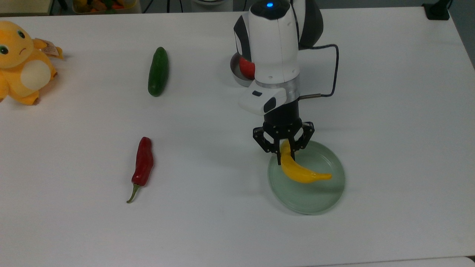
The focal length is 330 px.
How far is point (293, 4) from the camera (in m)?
0.656
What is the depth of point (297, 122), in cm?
69.9
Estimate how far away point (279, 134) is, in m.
0.720
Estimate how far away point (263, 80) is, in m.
0.620
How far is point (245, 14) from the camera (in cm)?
65.8
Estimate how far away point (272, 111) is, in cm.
66.0
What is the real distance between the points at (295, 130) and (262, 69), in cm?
16.9
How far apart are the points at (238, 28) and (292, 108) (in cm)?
19.0
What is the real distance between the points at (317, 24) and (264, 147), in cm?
27.9
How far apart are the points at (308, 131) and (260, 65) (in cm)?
19.1
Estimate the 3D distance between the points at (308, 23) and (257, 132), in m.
0.247
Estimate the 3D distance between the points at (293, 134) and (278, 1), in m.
0.275
